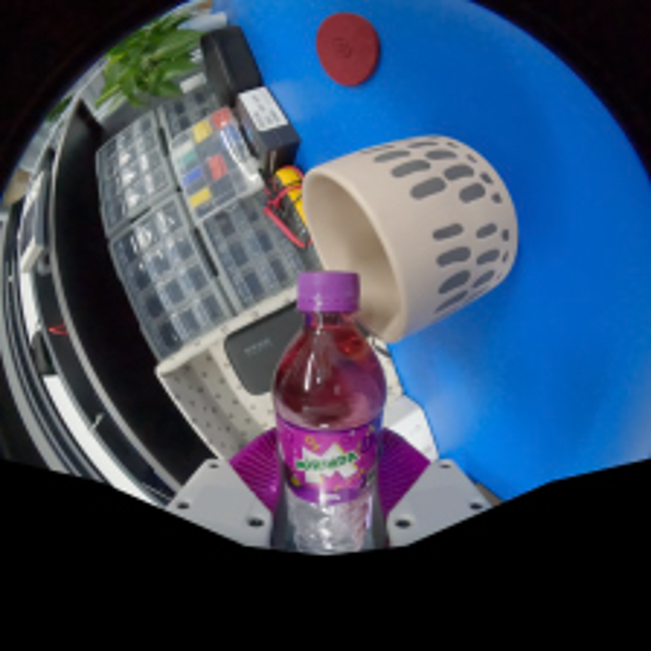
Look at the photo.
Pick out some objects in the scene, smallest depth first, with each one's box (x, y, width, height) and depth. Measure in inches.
beige perforated basket: [302, 137, 215, 206], 3.1 in
black box: [235, 87, 64, 90], 10.7 in
yellow multimeter: [273, 166, 35, 61], 12.8 in
clear plastic organizer box: [171, 108, 93, 116], 12.9 in
clear plastic organizer box: [110, 195, 122, 165], 15.5 in
beige plastic tray: [157, 288, 247, 171], 16.2 in
clear plastic organizer box: [198, 192, 122, 122], 16.8 in

